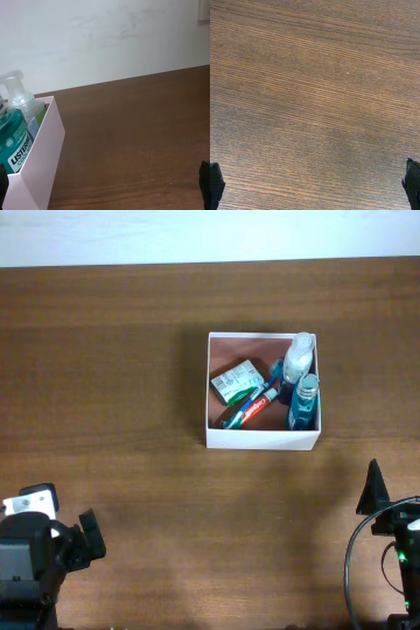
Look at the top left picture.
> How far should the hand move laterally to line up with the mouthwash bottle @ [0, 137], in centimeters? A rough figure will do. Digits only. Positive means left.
11
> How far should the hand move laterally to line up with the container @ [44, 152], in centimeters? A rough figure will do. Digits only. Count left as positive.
8
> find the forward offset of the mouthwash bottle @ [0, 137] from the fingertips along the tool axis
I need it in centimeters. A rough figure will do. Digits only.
11
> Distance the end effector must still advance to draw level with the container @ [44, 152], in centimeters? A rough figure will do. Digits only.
16
